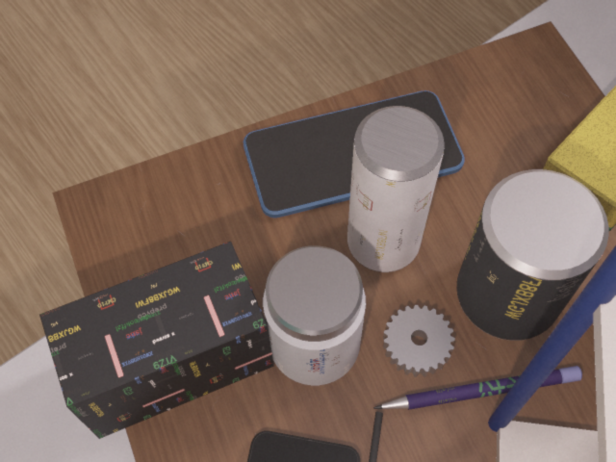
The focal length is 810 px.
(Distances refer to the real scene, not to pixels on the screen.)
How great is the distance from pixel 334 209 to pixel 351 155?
4.5 centimetres

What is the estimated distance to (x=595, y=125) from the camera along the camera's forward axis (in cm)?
59.6

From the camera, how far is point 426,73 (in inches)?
26.13

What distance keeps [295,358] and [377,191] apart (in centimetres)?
11.4

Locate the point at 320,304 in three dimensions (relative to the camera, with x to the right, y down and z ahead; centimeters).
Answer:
(0.7, 4.2, 46.6)

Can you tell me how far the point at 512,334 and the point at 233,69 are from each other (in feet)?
4.121

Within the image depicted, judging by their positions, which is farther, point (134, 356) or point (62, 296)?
point (62, 296)

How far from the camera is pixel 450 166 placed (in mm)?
612

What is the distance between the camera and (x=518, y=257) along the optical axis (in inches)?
18.26

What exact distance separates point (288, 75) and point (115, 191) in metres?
1.114

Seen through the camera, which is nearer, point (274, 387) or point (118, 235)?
point (274, 387)

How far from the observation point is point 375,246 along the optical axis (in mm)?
544

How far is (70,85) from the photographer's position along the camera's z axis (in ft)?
5.509

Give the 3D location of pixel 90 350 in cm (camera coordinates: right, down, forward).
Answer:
(-12.7, 7.0, 47.4)

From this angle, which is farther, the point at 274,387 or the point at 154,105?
the point at 154,105

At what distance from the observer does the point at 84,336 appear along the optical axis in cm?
47.8

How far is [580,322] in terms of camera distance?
0.354m
